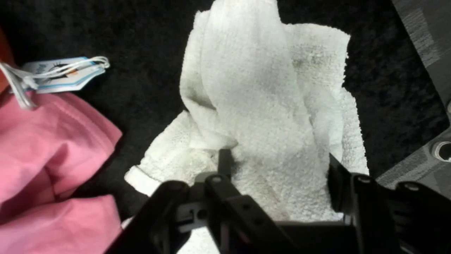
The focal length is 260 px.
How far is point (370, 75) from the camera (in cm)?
20.1
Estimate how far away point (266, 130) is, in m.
0.16
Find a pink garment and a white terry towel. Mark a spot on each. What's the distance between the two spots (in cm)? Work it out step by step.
Pink garment: pixel (58, 138), depth: about 14.8 cm
White terry towel: pixel (268, 102), depth: about 15.7 cm
Gap in the image plane: about 12.4 cm
Depth gap = 15.7 - 14.8 = 0.9 cm
Total distance = sqrt(gap in the image plane^2 + depth gap^2) = sqrt(12.4^2 + 0.9^2) = 12.4 cm
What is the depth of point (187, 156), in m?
0.21
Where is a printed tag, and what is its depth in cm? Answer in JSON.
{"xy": [71, 81], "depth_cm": 16.3}
